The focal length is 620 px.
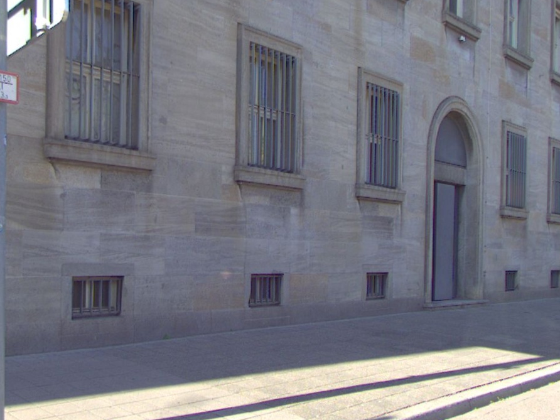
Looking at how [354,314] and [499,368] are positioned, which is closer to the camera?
[499,368]

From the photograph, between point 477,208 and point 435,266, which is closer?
point 435,266

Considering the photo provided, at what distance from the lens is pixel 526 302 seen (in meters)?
17.1

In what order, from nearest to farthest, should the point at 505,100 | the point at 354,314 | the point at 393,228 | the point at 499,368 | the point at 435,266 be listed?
1. the point at 499,368
2. the point at 354,314
3. the point at 393,228
4. the point at 435,266
5. the point at 505,100

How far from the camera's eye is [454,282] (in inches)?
625

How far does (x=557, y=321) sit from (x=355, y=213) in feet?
15.0

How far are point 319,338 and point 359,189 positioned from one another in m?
3.81

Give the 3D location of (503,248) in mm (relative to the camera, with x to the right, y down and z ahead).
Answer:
(5861, 1023, 17446)

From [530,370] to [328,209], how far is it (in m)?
4.61

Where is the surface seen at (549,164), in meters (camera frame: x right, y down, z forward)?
(7.84, -1.23, 19.85)

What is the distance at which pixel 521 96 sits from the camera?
1848 centimetres

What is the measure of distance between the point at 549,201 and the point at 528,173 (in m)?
2.05

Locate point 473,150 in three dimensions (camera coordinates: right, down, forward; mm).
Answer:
(4842, -1365, 16685)

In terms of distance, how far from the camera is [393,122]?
1366 cm

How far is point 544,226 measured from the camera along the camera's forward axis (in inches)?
773

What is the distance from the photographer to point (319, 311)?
11468mm

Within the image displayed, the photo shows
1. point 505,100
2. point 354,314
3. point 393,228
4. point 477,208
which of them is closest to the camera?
point 354,314

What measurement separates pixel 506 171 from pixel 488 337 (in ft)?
26.2

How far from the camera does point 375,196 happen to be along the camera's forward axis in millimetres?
12742

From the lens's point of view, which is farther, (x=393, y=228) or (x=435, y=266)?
(x=435, y=266)

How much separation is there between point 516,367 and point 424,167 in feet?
22.3

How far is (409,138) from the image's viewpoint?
14.0m

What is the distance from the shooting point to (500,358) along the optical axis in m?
8.77
